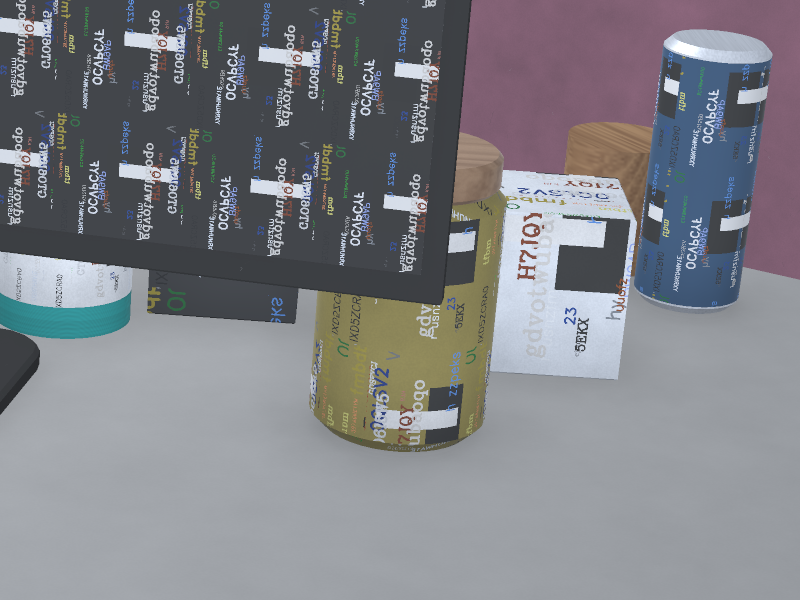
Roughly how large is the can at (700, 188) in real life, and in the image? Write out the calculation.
Real size ≈ 14.0 cm
Edges: (685, 312), (720, 31)
Apparent size = sqrt((720 - 685)^2 + (312 - 31)^2) = 283 px
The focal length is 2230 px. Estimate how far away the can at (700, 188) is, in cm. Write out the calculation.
Distance from the camera = focal length * real size / apparent size = 2230 * 14.0 / 283 = 110.3 cm
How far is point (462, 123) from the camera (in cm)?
164.7
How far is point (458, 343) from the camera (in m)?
0.903
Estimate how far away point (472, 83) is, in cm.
163.4
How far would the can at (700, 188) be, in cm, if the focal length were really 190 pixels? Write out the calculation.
Distance from the camera = focal length * real size / apparent size = 190 * 14.0 / 283 = 9.4 cm
